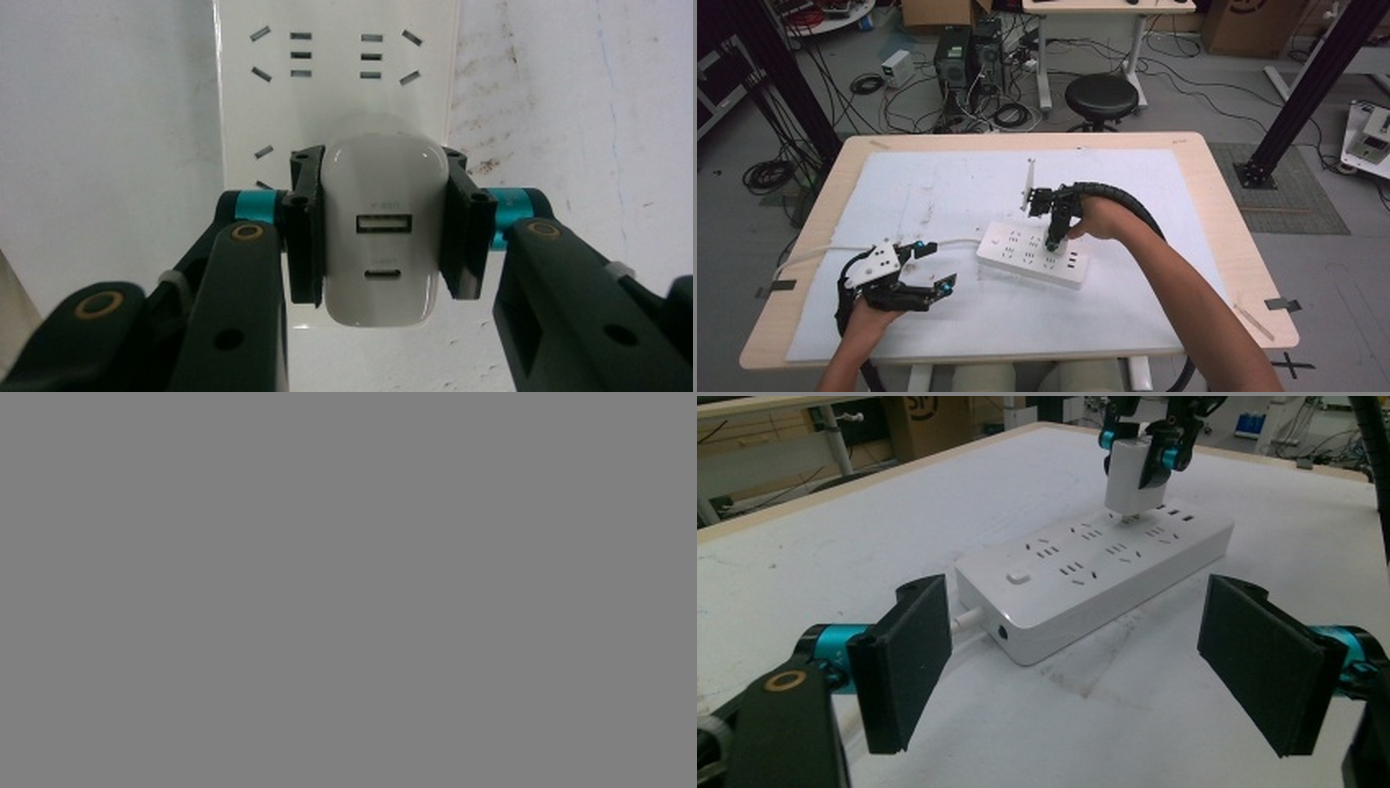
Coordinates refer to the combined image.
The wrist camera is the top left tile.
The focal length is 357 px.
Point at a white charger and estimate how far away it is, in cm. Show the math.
Location: (384, 234)
Endpoints: (385, 134), (385, 326)
Apparent span = 326 - 134 = 192 px
Actual span: about 5.5 cm
Depth = focal length * actual span / apparent span = 357 * 5.5 / 192 = 10.2 cm
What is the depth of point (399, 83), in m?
0.13
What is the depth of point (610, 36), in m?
0.15
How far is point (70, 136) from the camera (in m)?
0.16
